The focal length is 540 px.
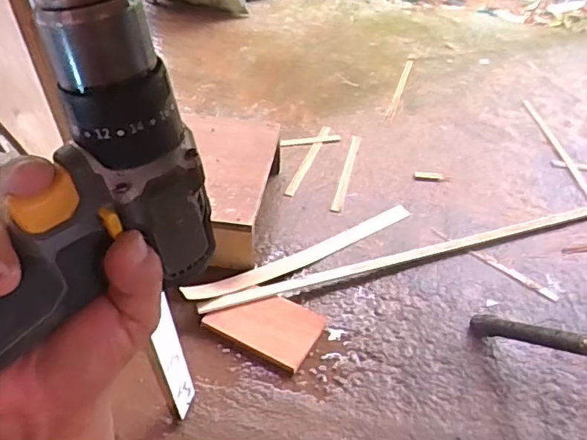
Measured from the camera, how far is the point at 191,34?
189.4cm

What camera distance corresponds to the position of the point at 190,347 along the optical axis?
3.166ft

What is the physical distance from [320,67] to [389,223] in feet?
2.412

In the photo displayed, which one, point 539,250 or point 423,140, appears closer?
point 539,250

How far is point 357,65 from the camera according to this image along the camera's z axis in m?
1.773

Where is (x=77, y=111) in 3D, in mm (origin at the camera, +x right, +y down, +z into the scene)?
(-92, -46, 228)

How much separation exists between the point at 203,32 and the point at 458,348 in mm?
1440

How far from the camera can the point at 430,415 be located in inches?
34.74

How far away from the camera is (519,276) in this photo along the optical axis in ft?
3.561

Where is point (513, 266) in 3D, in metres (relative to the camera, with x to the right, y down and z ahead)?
(0.452, 0.096, 1.108)

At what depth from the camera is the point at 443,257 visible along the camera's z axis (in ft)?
3.735

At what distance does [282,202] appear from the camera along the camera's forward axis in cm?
126.0

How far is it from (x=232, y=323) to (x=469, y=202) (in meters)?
0.624

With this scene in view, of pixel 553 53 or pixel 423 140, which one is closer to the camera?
pixel 423 140

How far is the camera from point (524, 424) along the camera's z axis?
86.8cm

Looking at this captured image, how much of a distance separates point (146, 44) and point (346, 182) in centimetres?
111.2

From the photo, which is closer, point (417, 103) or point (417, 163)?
point (417, 163)

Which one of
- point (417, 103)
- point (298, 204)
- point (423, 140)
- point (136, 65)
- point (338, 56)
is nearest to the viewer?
point (136, 65)

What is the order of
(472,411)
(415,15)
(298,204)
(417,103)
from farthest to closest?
(415,15) → (417,103) → (298,204) → (472,411)

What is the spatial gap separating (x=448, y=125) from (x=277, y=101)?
49.3 centimetres

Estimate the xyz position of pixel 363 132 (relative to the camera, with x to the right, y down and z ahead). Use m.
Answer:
(0.194, -0.241, 1.482)

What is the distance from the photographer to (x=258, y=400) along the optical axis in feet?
2.943

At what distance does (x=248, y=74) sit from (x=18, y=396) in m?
1.530
